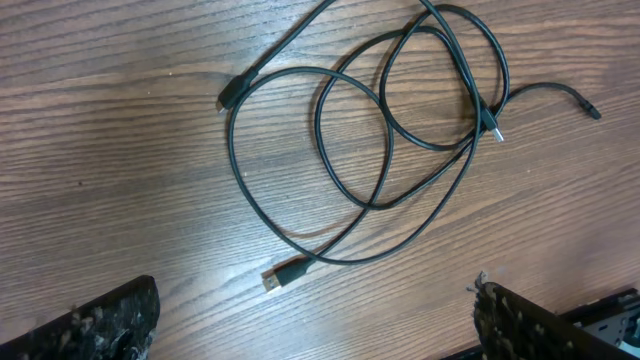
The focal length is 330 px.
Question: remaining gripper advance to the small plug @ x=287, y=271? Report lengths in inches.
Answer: 6.0

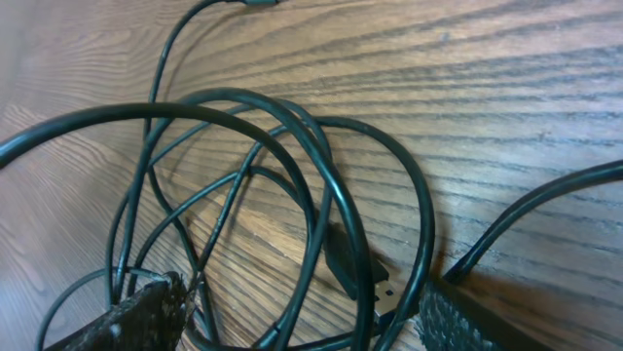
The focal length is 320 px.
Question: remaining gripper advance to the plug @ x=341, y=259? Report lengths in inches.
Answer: 1.3

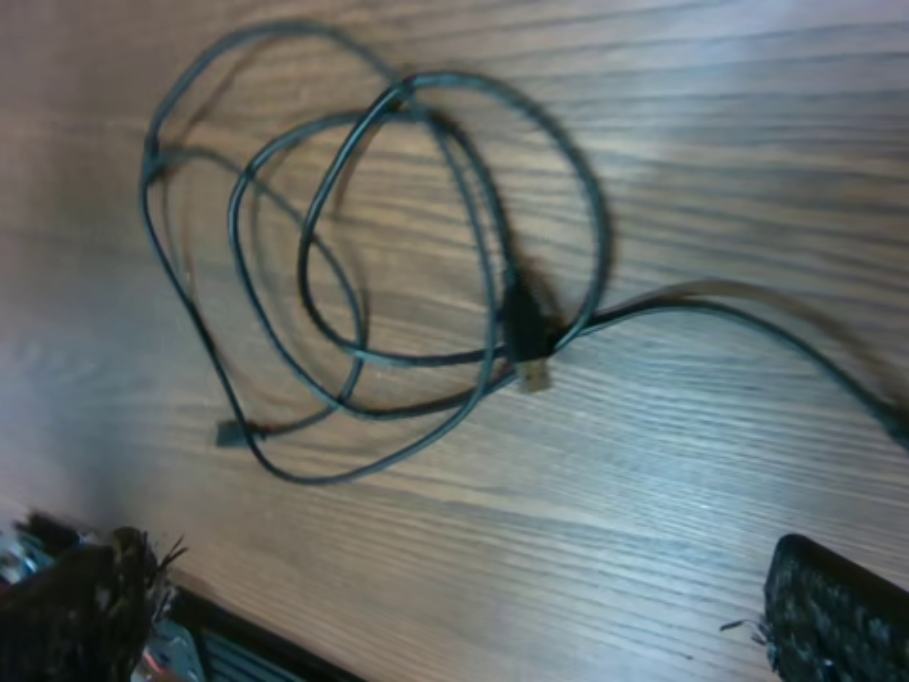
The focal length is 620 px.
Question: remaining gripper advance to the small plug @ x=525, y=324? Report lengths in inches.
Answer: 5.7

